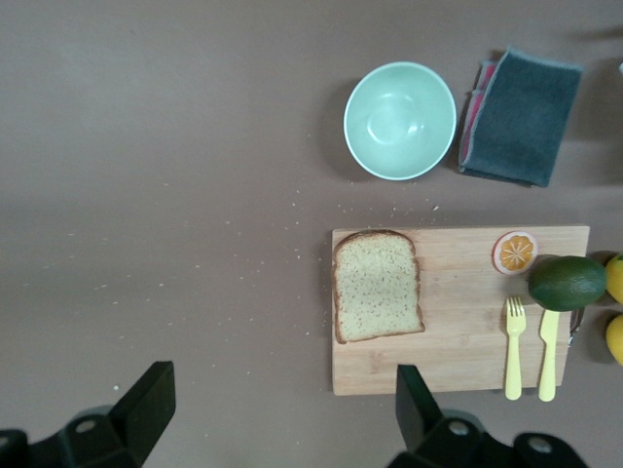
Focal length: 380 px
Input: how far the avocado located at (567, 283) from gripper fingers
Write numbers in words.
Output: Forty centimetres
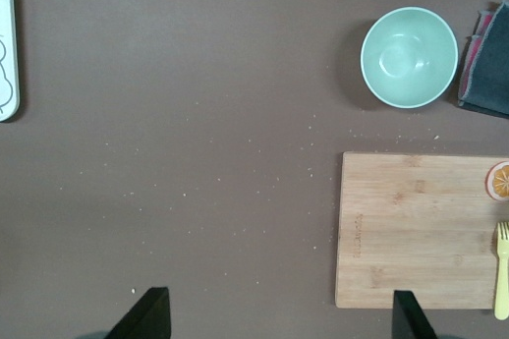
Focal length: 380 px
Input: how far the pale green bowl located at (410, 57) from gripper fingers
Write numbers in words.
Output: Forty-one centimetres
